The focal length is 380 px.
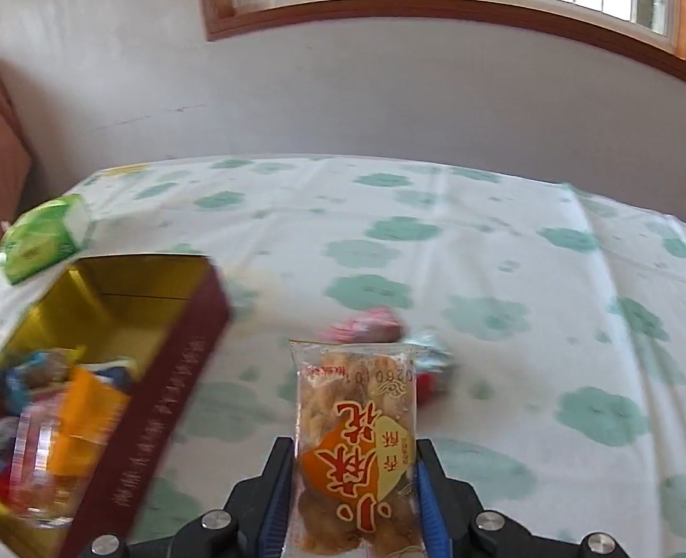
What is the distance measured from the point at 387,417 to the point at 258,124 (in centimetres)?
129.5

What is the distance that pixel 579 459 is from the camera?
17.1 centimetres

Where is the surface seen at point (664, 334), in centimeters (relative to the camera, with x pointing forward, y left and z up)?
(23.7, -27.4, -3.3)

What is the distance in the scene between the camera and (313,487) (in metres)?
0.10

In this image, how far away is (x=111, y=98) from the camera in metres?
1.30

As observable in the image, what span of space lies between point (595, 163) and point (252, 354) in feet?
3.69

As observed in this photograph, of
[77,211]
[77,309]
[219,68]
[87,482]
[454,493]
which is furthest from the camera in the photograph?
[219,68]

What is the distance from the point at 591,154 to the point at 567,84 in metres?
0.22

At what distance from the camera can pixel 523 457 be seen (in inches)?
7.03

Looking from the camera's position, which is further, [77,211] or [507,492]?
[77,211]

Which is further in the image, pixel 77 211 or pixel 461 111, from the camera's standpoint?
pixel 461 111

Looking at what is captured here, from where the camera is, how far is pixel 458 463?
0.18m

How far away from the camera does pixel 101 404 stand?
0.591ft

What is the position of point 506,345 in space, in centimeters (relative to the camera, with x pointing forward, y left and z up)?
(24.3, -11.3, -4.3)

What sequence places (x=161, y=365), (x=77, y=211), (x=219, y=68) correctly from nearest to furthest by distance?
(x=161, y=365) → (x=77, y=211) → (x=219, y=68)

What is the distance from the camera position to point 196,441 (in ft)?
0.67

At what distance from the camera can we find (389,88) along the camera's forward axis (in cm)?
102.8

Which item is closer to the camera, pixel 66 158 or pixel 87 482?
pixel 87 482

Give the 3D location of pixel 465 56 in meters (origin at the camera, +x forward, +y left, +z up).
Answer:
(0.896, -0.328, 0.638)

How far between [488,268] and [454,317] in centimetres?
7.2

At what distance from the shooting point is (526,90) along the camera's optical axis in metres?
0.89

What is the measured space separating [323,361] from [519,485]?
136mm

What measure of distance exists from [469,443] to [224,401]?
153mm
